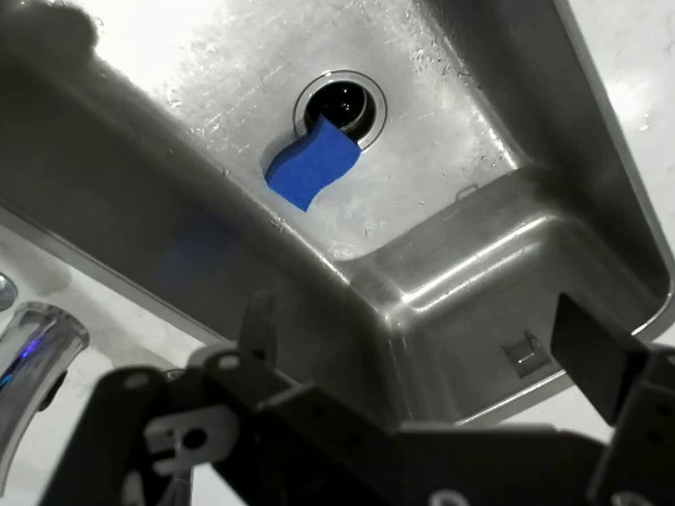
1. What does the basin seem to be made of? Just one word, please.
Metal
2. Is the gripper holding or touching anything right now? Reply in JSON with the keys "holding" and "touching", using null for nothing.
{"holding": null, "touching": null}
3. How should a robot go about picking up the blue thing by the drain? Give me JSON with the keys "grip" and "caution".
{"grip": "pinch it gently across its two long wavy sides", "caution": "avoid pushing it into the open drain hole, and expect it may be wet"}
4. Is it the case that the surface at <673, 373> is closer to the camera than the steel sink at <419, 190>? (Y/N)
Y.
